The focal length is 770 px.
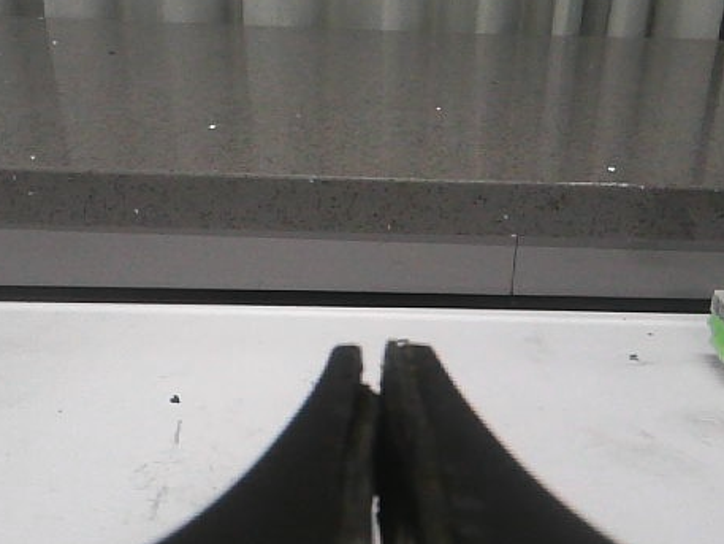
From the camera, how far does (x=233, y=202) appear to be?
1.687ft

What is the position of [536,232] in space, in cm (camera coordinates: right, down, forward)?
(11.7, -2.7, 51.9)

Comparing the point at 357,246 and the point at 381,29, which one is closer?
the point at 357,246

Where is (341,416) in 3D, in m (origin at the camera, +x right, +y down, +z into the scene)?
(-0.003, 0.018, 0.099)

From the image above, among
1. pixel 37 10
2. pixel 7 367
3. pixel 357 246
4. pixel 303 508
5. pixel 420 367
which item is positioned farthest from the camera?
pixel 37 10

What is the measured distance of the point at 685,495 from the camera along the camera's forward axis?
15.02 inches

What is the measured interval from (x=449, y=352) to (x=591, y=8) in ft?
2.517

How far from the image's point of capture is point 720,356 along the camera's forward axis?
0.464m

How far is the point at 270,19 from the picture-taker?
1.070m

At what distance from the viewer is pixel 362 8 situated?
3.561 ft

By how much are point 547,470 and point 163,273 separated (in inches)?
11.49

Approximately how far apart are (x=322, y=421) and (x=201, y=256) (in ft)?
1.492

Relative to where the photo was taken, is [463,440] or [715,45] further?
[715,45]

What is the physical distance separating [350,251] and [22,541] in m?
0.264

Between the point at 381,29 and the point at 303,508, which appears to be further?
the point at 381,29

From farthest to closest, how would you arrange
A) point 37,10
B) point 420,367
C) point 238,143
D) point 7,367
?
point 37,10, point 238,143, point 7,367, point 420,367

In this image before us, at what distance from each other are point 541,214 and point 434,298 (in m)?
0.098

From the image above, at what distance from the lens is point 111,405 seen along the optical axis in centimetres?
44.1

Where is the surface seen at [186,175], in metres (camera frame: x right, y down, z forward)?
(-0.114, -0.063, 0.506)

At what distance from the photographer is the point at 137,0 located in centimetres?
108.7

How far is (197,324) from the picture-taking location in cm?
52.2

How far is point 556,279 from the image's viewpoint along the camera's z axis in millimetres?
541

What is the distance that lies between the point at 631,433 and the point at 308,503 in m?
0.384
